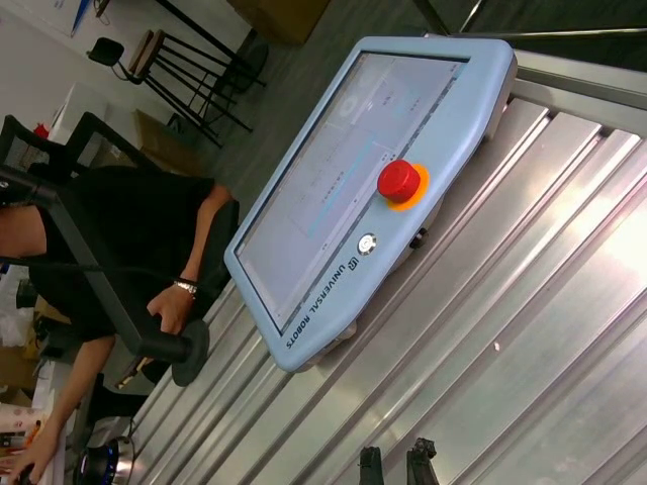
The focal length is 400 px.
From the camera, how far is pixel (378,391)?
Around 21.6 cm
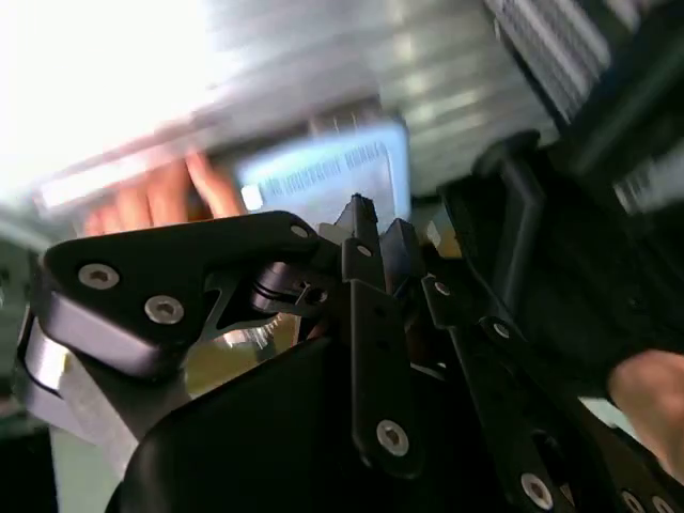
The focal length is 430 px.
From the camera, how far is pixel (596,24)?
Around 15.4 cm
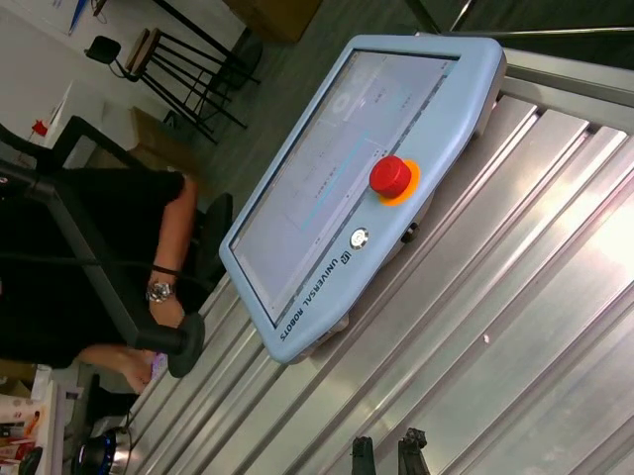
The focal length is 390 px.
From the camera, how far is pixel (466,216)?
Around 25.3 cm
